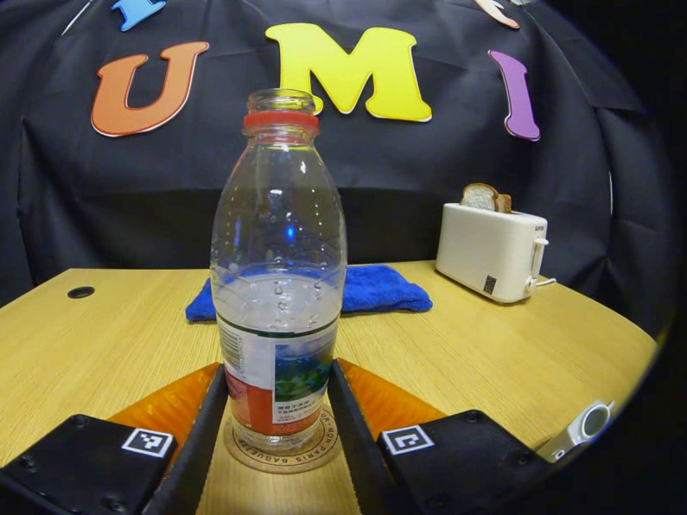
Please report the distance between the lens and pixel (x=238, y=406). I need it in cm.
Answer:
around 11.3 centimetres
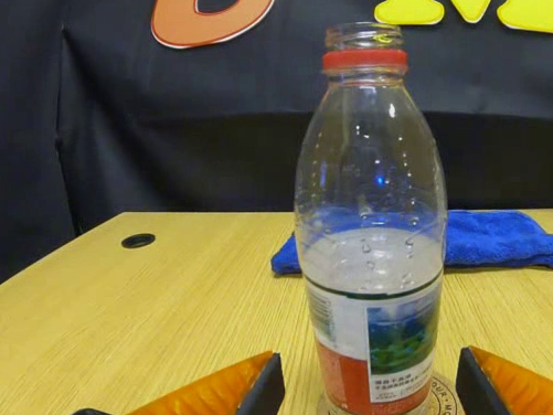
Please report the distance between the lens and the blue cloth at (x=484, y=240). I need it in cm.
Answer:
around 33.0 centimetres
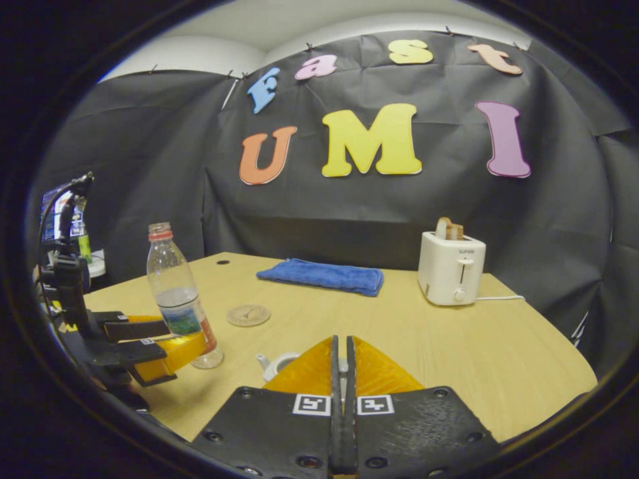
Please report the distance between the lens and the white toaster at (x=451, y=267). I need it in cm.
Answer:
around 41.4 centimetres
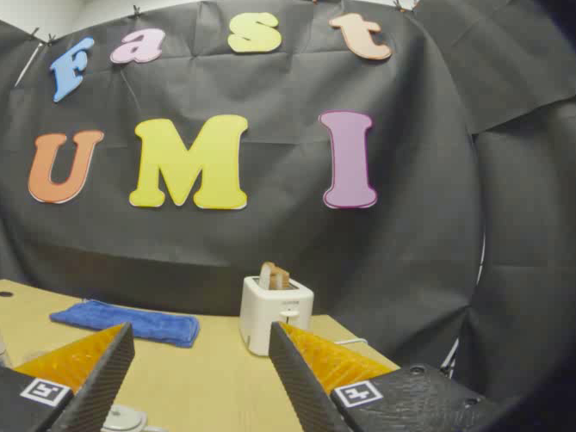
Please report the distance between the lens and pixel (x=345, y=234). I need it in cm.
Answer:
around 82.1 centimetres
